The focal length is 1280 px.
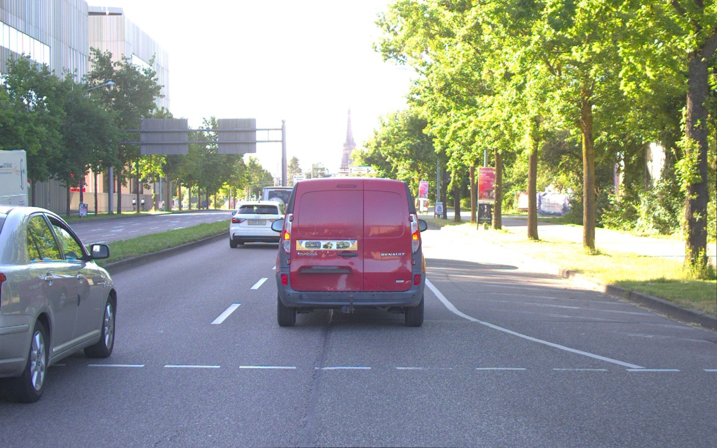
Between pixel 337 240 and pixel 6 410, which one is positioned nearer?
pixel 6 410

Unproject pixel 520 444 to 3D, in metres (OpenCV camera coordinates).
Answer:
(1.06, 1.45, 8.31)

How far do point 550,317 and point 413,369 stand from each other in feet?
18.8

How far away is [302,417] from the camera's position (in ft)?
30.3

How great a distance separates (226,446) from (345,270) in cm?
618

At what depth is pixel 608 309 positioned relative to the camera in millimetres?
18544

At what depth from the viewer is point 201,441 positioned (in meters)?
8.25

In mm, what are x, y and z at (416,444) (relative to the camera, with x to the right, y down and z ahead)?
(387, 1439, 8255)

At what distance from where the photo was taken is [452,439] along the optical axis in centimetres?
853

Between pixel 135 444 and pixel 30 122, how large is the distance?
6467 cm

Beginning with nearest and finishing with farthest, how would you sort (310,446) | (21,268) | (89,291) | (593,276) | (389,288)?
(310,446) < (21,268) < (89,291) < (389,288) < (593,276)

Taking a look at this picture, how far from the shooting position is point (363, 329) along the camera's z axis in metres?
15.3

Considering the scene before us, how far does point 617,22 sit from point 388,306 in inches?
484

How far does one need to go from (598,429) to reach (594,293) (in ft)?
44.0

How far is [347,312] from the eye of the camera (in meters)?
14.2

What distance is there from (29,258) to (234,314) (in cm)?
792

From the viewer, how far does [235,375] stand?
446 inches

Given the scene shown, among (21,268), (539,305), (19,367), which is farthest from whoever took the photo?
(539,305)

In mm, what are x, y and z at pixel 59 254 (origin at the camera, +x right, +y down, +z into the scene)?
(-2327, 272, 10055)

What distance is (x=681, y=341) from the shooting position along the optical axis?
14402 millimetres

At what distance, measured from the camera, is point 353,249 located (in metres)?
14.3

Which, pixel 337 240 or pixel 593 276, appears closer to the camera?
pixel 337 240
